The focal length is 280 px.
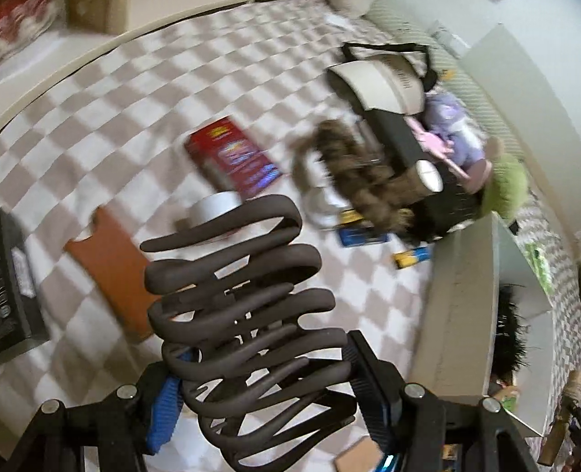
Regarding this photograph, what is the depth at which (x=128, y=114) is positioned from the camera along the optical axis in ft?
0.809

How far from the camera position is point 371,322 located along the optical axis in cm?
30.6

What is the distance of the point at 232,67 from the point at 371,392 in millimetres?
419

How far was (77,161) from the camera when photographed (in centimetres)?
20.3

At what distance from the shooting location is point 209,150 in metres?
0.249

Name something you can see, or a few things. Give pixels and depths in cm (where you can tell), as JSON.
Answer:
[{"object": "dark wavy rack", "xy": [243, 317]}, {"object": "tan sleeve", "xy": [114, 267], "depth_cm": 18.4}, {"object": "tape roll", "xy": [216, 208]}, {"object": "white bin", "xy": [485, 317], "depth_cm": 25.1}, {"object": "red box", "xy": [232, 158], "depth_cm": 25.9}]

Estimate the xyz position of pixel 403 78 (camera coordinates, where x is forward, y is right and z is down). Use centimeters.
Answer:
(44.5, 21.9, -30.4)

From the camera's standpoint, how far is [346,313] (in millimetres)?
294

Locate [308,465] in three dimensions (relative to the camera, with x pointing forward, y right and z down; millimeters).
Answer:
(200, 23, 217)

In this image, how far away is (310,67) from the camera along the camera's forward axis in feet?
1.465

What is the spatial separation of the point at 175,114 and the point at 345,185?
201mm

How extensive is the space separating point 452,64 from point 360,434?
1.216 meters

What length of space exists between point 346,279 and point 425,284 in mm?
155

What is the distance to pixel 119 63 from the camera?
0.869 ft

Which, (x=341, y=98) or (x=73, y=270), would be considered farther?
(x=341, y=98)

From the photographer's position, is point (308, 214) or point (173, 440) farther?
point (308, 214)

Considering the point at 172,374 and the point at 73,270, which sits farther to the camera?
the point at 73,270

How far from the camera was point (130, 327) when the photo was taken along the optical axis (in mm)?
173
